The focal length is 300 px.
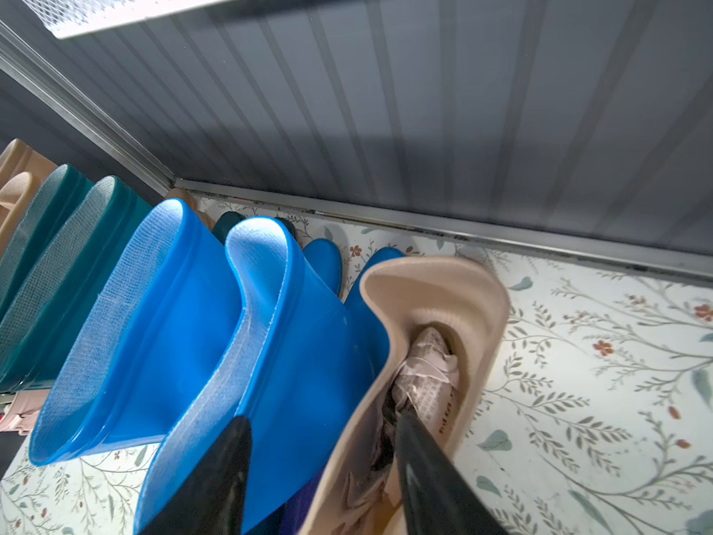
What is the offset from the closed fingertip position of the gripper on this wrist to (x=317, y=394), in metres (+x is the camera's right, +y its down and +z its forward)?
(-0.021, 0.038, 0.124)

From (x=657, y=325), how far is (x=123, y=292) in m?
0.48

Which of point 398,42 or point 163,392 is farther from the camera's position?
point 398,42

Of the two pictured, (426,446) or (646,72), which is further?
(646,72)

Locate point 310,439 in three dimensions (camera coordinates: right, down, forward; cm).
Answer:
(-3.4, 11.7, 21.8)

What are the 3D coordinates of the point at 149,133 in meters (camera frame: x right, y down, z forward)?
(-0.400, -0.242, 0.536)

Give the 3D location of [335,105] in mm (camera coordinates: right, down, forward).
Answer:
(-26, -172, 337)

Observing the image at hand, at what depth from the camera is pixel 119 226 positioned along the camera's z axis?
0.23 metres

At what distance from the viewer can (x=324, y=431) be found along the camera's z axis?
23.2 cm

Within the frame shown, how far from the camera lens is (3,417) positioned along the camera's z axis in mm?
384

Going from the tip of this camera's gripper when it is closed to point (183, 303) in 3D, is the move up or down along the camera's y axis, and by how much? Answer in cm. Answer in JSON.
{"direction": "up", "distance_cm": 2.6}

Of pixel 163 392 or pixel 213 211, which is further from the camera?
pixel 213 211

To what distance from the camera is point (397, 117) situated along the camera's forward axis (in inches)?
12.75

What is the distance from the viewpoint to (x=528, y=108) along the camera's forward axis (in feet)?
0.90

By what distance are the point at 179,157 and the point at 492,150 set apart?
22.82 inches

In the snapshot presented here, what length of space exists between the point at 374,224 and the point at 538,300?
0.775 feet

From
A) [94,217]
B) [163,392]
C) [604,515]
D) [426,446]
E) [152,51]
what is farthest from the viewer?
[152,51]

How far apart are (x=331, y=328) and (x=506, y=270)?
0.27 m

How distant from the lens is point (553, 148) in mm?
301

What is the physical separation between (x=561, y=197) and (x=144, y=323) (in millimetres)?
414

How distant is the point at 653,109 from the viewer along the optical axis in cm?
24.6

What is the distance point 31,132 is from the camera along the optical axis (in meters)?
0.47

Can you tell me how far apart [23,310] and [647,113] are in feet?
1.63

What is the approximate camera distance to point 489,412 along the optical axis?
1.123 ft

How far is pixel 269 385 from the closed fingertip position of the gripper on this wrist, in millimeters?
68

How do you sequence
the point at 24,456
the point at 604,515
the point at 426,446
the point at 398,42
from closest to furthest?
the point at 426,446 < the point at 398,42 < the point at 604,515 < the point at 24,456

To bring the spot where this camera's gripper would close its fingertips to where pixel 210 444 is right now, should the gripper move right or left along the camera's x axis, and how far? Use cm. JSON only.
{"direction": "left", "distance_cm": 6.0}
